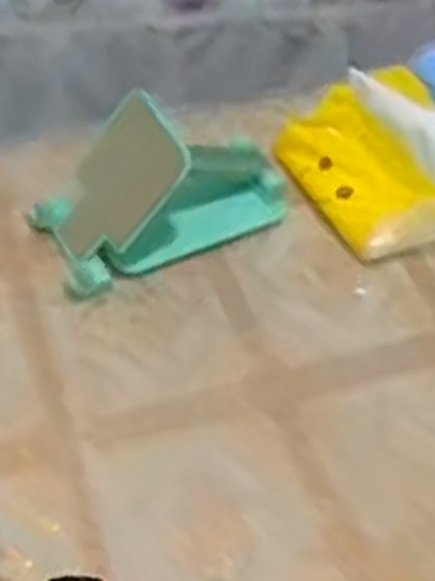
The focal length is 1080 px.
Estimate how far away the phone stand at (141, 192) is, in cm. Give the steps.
Edge pixels: (32, 227), (251, 141)
True size ~ 12.9 cm
Size in pixels = sqrt((251 - 32)**2 + (227 - 141)**2) = 235 px
Distance = focal length * true size / size in pixels = 1080 * 12.9 / 235 = 59.3 cm
